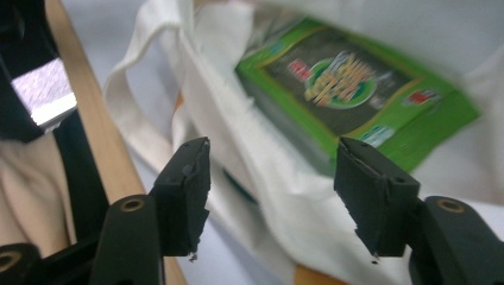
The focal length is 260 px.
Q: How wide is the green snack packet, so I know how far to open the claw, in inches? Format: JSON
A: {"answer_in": 5.9}
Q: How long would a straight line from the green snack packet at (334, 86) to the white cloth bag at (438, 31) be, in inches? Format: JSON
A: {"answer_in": 3.1}
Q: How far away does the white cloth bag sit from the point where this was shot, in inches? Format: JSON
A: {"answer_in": 7.1}
